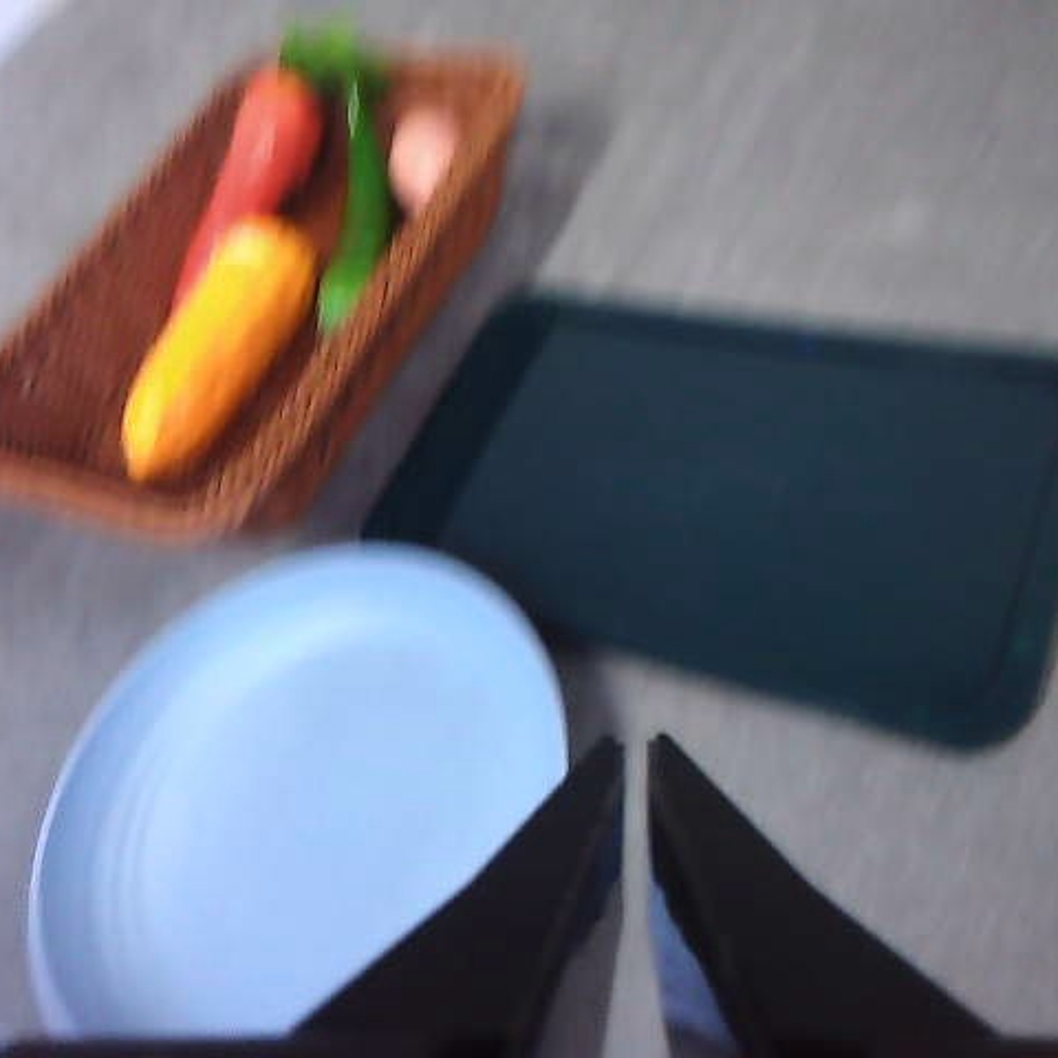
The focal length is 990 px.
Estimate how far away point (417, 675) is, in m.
0.379
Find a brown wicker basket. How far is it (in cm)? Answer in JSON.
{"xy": [40, 422], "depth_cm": 48.0}
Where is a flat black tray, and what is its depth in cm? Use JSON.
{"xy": [770, 510], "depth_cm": 37.5}
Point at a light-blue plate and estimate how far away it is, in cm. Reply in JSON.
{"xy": [296, 783], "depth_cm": 37.0}
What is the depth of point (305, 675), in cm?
39.2
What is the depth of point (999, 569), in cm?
33.8
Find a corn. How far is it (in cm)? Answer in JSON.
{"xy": [219, 344], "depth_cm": 45.5}
